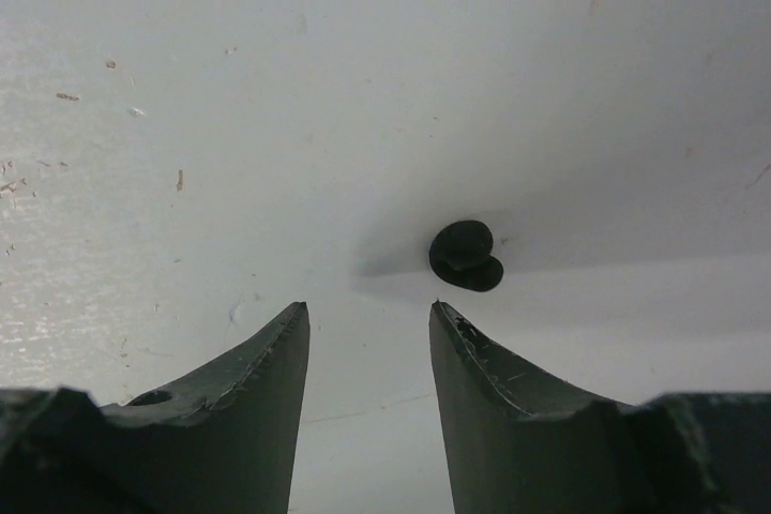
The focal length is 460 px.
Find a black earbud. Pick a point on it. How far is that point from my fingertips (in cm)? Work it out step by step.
Where the fingertips would meet: at (368, 312), depth ≈ 14.9 cm
Black earbud: at (465, 267), depth ≈ 15.7 cm
Ahead = object depth - fingertip depth = 15.7 - 14.9 = 0.8 cm
Right of the fingertips ≈ 3.3 cm
Down from the fingertips ≈ -1.4 cm
Straight-line distance = √(ahead² + right² + down²) = √(0.8² + 3.3² + (-1.4)²) = 3.7 cm
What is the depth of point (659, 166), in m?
0.142
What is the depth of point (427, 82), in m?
0.128
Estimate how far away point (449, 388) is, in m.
0.109
